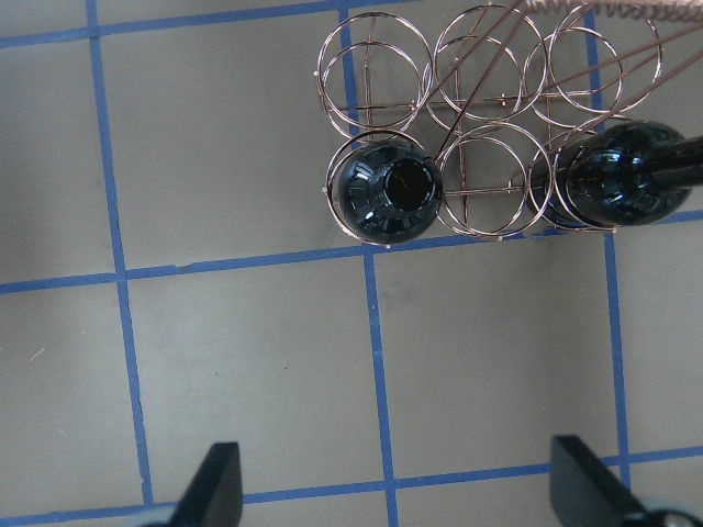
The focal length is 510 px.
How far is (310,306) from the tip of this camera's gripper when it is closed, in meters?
0.347

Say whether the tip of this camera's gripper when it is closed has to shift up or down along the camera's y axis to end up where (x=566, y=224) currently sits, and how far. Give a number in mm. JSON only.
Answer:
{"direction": "up", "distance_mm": 92}

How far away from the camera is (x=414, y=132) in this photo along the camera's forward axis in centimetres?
49.4

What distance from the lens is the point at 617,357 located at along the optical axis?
0.505 m

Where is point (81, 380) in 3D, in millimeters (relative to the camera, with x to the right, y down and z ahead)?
(-276, 120, 505)

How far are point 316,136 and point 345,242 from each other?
106mm

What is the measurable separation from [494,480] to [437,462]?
0.061 meters

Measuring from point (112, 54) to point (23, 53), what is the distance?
8.7 centimetres

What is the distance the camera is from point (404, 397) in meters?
0.507

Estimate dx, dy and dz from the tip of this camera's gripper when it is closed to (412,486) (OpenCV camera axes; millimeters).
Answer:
(44, 169, 352)

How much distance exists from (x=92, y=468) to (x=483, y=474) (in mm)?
395

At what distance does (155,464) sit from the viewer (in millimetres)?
510

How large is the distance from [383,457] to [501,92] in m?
0.378

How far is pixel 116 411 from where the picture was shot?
0.507 meters

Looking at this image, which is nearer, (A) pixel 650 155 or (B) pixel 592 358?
(A) pixel 650 155

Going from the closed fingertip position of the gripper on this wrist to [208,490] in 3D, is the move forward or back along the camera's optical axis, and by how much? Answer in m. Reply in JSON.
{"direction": "back", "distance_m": 0.043}

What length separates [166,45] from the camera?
0.488m

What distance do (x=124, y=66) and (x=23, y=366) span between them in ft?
1.028

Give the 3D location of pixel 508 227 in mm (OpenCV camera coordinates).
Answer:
(147, -32, 497)

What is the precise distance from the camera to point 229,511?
5.15 inches

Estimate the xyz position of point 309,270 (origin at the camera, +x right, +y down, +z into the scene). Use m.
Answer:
(-0.048, 0.010, 0.500)

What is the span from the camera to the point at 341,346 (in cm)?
50.4

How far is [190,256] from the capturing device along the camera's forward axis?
1.637ft

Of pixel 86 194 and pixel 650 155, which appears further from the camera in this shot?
pixel 86 194

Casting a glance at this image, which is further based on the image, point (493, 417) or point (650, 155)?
point (493, 417)
